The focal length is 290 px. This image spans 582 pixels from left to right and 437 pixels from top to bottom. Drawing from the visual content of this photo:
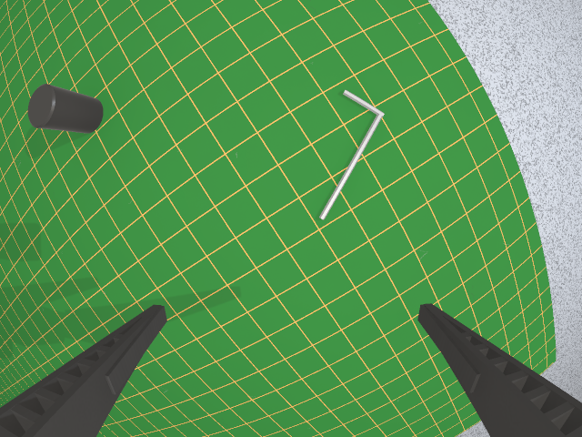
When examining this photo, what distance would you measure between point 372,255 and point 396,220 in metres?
0.024

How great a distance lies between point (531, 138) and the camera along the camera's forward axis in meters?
0.838

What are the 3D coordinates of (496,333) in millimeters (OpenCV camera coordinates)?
(158, 88, 176)

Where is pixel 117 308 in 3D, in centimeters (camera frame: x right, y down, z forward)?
(-11.9, 6.2, 17.1)

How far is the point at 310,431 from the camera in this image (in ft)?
0.623

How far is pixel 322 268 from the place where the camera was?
165 mm

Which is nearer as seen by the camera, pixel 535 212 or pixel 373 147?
pixel 373 147

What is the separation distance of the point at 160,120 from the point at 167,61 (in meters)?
0.036

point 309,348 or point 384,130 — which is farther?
point 309,348

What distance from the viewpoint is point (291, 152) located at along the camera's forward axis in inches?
6.08

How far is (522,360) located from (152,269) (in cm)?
30.6

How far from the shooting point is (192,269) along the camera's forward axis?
6.53 inches

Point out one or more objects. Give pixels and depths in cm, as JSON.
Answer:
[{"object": "cylinder", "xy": [64, 110], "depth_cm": 11.2}, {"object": "hex key", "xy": [357, 153], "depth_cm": 15.2}]

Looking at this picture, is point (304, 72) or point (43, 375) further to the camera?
point (43, 375)

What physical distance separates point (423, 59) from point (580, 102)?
1475mm

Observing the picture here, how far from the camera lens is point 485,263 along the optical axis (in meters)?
0.166

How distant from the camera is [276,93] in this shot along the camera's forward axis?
14.9 centimetres

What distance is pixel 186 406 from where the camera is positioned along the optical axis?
186 millimetres
